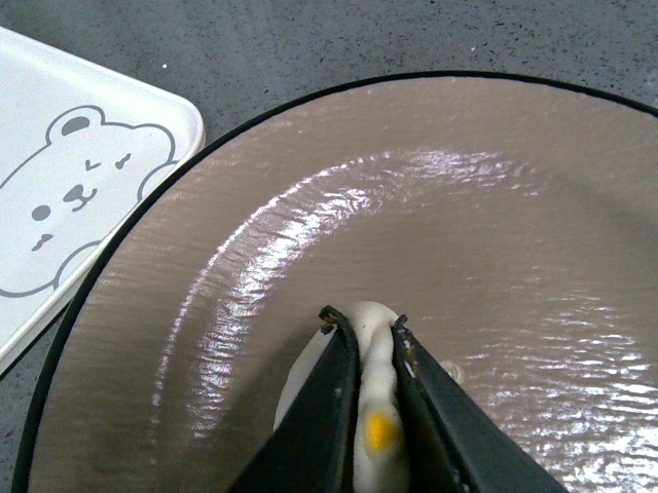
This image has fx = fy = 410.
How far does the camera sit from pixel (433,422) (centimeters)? 6.6
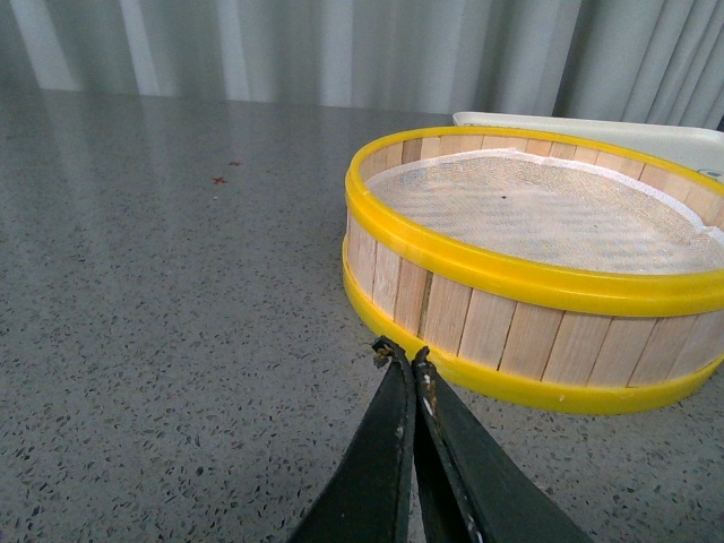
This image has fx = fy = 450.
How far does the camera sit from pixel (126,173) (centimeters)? 41.0
